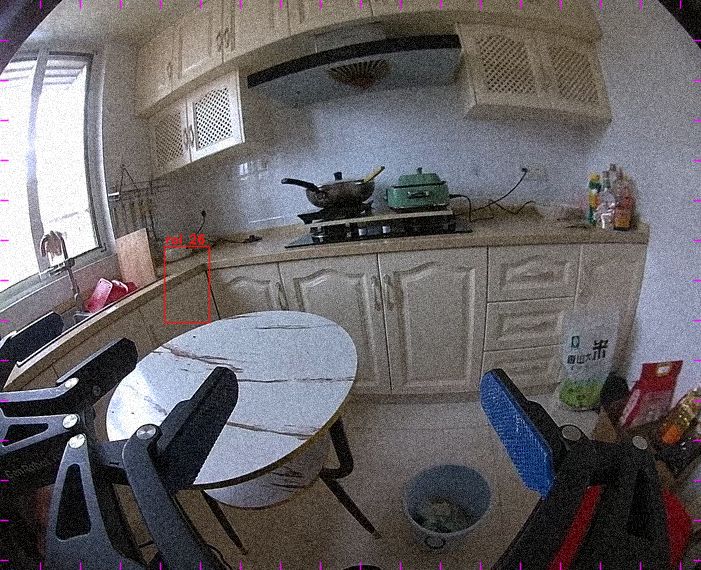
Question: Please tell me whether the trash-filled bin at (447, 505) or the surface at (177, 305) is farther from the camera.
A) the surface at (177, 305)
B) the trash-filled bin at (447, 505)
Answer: A) the surface at (177, 305)

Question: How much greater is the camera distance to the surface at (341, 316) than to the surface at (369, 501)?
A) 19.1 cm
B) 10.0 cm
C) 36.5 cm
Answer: C) 36.5 cm

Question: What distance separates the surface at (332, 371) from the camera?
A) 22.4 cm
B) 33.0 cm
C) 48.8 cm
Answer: C) 48.8 cm

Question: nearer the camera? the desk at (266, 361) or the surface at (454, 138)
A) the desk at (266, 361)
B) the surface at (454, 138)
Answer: A) the desk at (266, 361)

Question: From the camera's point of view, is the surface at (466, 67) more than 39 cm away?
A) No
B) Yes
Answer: B) Yes

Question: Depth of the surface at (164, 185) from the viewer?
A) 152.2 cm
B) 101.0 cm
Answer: A) 152.2 cm

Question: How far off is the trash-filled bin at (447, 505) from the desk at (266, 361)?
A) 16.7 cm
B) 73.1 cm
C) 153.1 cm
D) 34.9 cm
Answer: B) 73.1 cm

